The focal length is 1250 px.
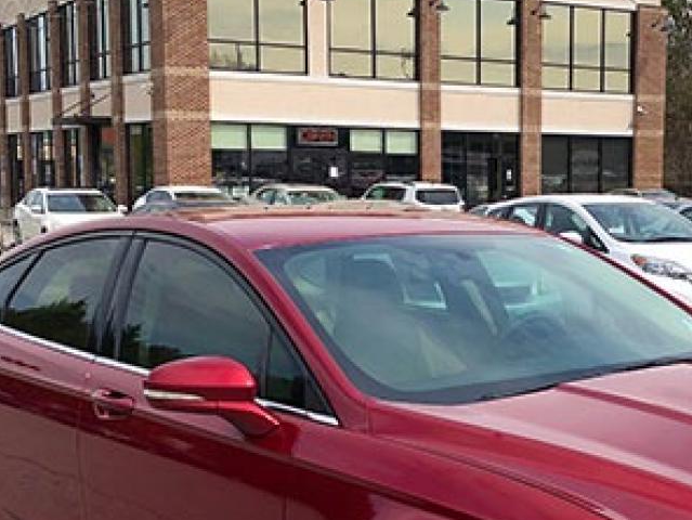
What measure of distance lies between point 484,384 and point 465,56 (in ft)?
120

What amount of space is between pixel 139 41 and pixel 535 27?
12.1m

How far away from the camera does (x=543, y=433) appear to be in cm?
302

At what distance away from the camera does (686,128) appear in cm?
4905

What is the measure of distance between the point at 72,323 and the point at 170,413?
36.7 inches

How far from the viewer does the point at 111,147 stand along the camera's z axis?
136 feet

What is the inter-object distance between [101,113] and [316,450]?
3908 centimetres

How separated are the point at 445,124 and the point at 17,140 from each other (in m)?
20.1

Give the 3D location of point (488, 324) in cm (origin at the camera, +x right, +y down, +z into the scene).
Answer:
(44, 20, 386)

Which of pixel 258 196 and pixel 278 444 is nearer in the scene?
pixel 278 444

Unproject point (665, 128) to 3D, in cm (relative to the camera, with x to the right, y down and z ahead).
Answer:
(1267, -528, 4916)

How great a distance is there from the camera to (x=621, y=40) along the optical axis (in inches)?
1636

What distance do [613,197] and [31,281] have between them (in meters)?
11.2

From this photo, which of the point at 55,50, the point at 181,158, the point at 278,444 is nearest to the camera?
the point at 278,444

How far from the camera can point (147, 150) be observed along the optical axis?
37.7 metres

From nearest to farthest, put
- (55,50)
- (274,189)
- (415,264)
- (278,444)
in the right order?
1. (278,444)
2. (415,264)
3. (274,189)
4. (55,50)

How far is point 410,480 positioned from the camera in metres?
2.94

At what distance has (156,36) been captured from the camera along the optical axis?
1417 inches

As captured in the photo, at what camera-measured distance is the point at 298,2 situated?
121 ft

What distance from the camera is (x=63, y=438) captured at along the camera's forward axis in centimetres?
432

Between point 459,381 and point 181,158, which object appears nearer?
point 459,381

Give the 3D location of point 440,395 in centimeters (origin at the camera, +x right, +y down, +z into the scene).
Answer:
(25, 36, 334)

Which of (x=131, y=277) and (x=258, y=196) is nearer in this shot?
(x=131, y=277)
